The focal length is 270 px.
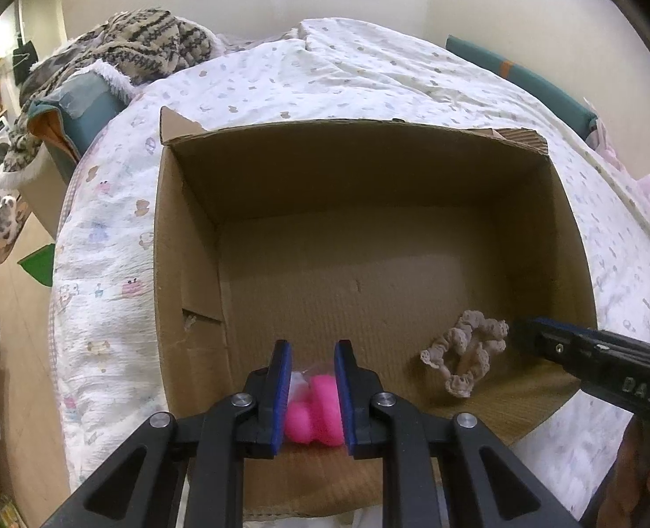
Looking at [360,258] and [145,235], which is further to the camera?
[145,235]

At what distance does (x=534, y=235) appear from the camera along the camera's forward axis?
0.190 meters

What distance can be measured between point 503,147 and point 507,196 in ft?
0.291

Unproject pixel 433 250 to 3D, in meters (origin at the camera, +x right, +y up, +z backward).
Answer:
(0.096, 0.013, -0.225)

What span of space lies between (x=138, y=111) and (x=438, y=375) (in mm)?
551

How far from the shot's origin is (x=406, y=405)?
7.2 cm

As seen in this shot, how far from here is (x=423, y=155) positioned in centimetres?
15.9

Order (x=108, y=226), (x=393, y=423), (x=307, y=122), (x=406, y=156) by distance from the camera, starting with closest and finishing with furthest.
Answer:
(x=393, y=423)
(x=307, y=122)
(x=406, y=156)
(x=108, y=226)

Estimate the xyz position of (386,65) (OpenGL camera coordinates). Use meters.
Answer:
(0.239, 0.744, -0.800)

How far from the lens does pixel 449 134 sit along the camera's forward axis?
0.454 feet

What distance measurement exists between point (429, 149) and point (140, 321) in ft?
0.850

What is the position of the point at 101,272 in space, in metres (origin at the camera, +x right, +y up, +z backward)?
(-0.221, -0.006, -0.203)

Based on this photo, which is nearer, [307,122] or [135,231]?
[307,122]

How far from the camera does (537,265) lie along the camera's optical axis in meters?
0.191

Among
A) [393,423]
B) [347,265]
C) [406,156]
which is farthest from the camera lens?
[347,265]

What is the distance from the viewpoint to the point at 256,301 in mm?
193

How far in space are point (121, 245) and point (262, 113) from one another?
0.352 metres

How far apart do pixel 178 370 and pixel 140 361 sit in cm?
13.2

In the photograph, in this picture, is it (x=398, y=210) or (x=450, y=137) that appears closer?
(x=450, y=137)

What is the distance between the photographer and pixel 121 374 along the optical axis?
0.541 ft

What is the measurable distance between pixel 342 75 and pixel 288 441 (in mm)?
763

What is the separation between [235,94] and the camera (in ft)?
1.602

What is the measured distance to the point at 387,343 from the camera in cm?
19.5
